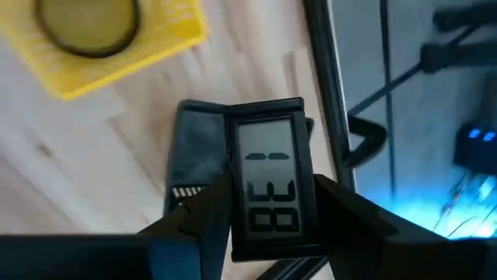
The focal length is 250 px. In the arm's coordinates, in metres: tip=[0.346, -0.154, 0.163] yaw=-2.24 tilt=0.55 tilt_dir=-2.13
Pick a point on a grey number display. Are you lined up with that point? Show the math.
Grey number display: pixel (267, 168)
Going straight down, the gripper lands at: (273, 183)
Error right in the picture ~ -0.007 m
Error up in the picture ~ 0.011 m
Picture right, in the arm's axes = (cos(yaw), sin(yaw)) = (cos(-2.24), sin(-2.24)) = (-0.620, -0.784)
Picture up, in the arm's axes = (-sin(yaw), cos(yaw)) = (0.784, -0.620)
Move = error right * picture right + error up * picture up = -0.007 * (-0.620, -0.784) + 0.011 * (0.784, -0.620) = (0.013, -0.001) m
New position = tip + move = (0.346, -0.154) + (0.013, -0.001) = (0.359, -0.155) m
Length of the move = sqrt(0.013**2 + (-0.001)**2) = 0.013 m
Lined up (within 0.02 m)? 0.013 < 0.02, so yes
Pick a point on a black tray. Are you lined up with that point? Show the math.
Black tray: pixel (194, 148)
Going straight down, the gripper lands at: (273, 183)
Error right in the picture ~ 0.010 m (measured in the arm's xy plane; from this camera angle, the point appears left of the landing spot)
Error up in the picture ~ -0.025 m (measured in the arm's xy plane; from this camera angle, the point appears above the landing spot)
Picture right, in the arm's axes = (cos(yaw), sin(yaw)) = (cos(-2.24), sin(-2.24)) = (-0.620, -0.784)
Picture up, in the arm's axes = (-sin(yaw), cos(yaw)) = (0.784, -0.620)
Move = error right * picture right + error up * picture up = 0.010 * (-0.620, -0.784) + (-0.025) * (0.784, -0.620) = (-0.026, 0.008) m
New position = tip + move = (0.346, -0.154) + (-0.026, 0.008) = (0.320, -0.146) m
Length of the move = sqrt((-0.026)**2 + 0.008**2) = 0.027 m
Lined up (within 0.02 m)? 0.027 >= 0.02, so no
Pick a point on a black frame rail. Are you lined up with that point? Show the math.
Black frame rail: pixel (330, 85)
Going straight down, the gripper lands at: (273, 183)
Error right in the picture ~ 0.219 m
Error up in the picture ~ 0.020 m
Picture right, in the arm's axes = (cos(yaw), sin(yaw)) = (cos(-2.24), sin(-2.24)) = (-0.620, -0.784)
Picture up, in the arm's axes = (-sin(yaw), cos(yaw)) = (0.784, -0.620)
Move = error right * picture right + error up * picture up = 0.219 * (-0.620, -0.784) + 0.020 * (0.784, -0.620) = (-0.120, -0.184) m
New position = tip + move = (0.346, -0.154) + (-0.120, -0.184) = (0.226, -0.338) m
Length of the move = sqrt((-0.120)**2 + (-0.184)**2) = 0.220 m
Lined up (within 0.02 m)? 0.220 >= 0.02, so no
